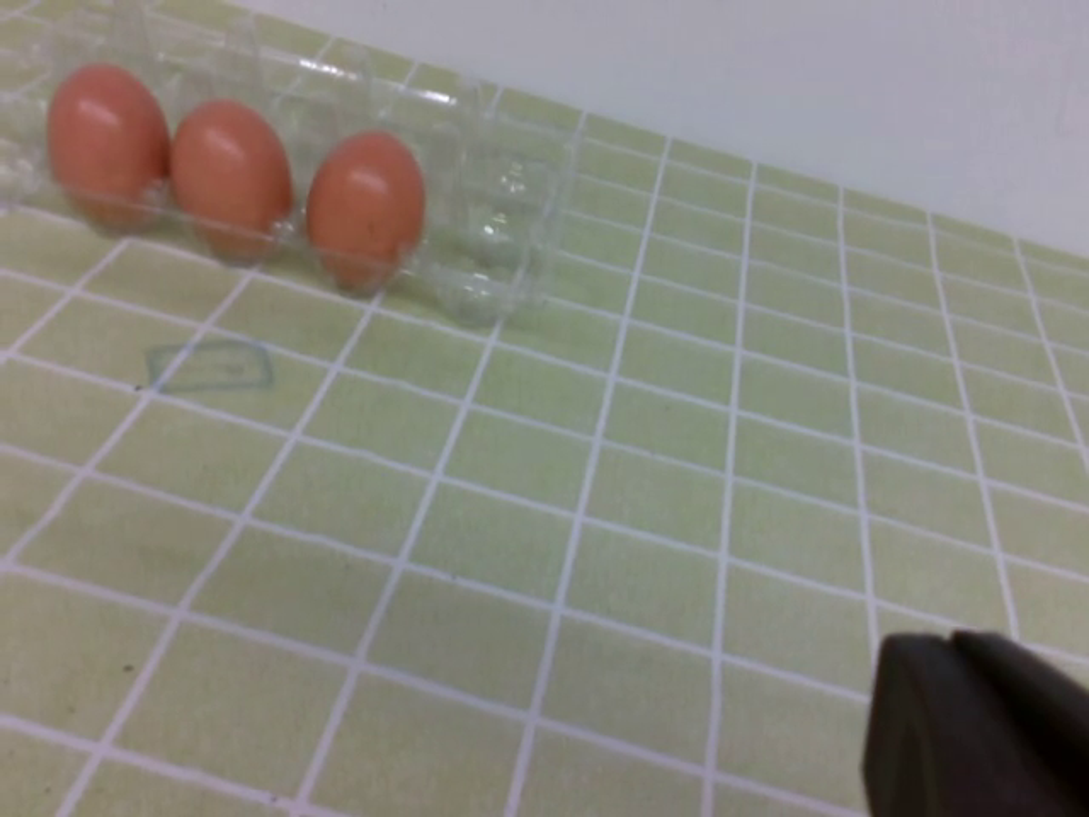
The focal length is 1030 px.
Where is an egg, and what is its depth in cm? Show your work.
Pixel: (108, 135)
Edges: (108, 63), (108, 227)
Size in pixels = 227 - 63 = 164 px
Actual size ≈ 5.9 cm
Distance from the camera = focal length * actual size / size in pixels = 1030 * 5.9 / 164 = 37.1 cm
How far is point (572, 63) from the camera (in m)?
0.56
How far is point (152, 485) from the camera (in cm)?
31.1
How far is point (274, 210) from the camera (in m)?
0.37
